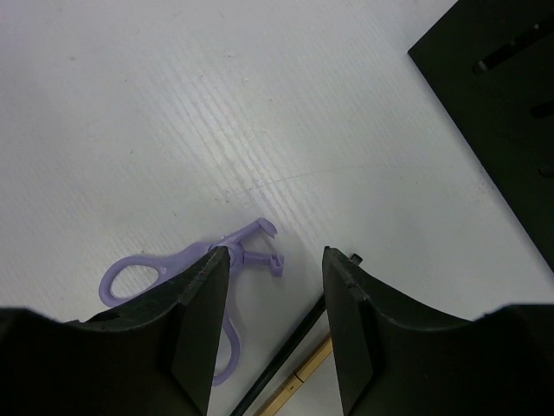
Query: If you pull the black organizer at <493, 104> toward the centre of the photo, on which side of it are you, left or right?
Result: left
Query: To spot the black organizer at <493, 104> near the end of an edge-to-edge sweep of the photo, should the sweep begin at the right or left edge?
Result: left
